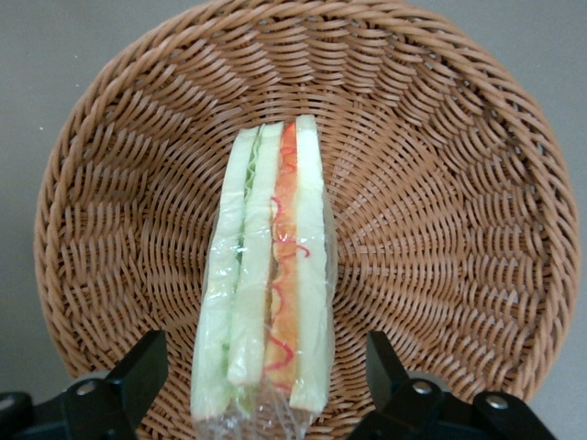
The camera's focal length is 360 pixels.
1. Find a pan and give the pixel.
I don't see any pan in this image.
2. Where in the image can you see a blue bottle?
I can't tell, because I don't see any blue bottle.
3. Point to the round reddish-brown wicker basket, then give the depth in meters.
x=439, y=211, 0.223 metres
